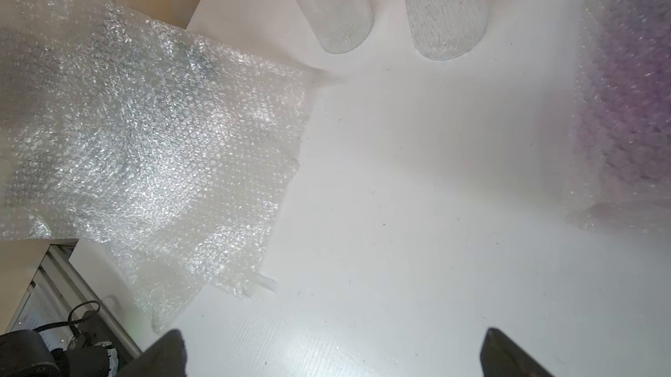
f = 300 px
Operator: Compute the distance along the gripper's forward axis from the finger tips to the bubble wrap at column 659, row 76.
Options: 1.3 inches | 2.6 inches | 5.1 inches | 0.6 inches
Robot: 5.1 inches
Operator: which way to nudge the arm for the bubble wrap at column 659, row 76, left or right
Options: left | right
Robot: right
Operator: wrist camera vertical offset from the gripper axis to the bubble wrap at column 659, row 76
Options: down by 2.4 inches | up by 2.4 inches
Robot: up by 2.4 inches
